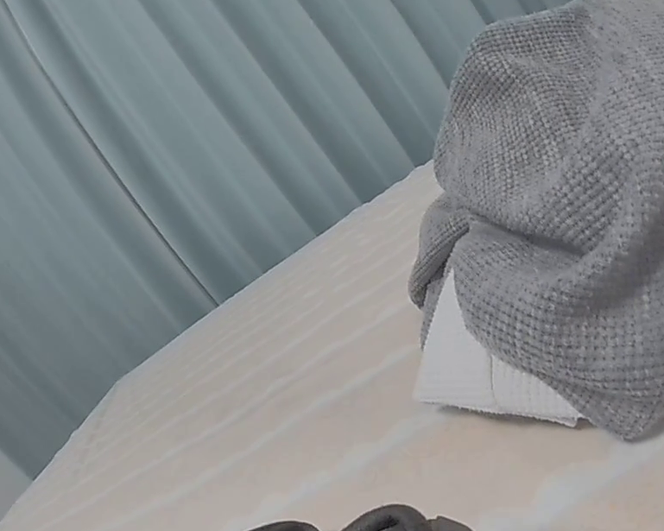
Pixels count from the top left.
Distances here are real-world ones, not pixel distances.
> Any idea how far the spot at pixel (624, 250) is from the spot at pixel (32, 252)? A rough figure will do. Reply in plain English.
Estimated: 1864 mm.
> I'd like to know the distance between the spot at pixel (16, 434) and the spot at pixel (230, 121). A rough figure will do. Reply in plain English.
Estimated: 1854 mm.
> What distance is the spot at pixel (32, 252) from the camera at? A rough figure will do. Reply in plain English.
The camera is 1534 mm from the spot at pixel (32, 252).
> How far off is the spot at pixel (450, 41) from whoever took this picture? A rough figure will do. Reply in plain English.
Maybe 1194 mm.
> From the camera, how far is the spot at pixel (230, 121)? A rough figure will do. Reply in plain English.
Depth: 1312 mm.
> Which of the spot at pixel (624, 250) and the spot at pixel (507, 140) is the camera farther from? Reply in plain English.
That would be the spot at pixel (507, 140).
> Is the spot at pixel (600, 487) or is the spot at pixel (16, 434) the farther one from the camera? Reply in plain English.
The farther one is the spot at pixel (16, 434).
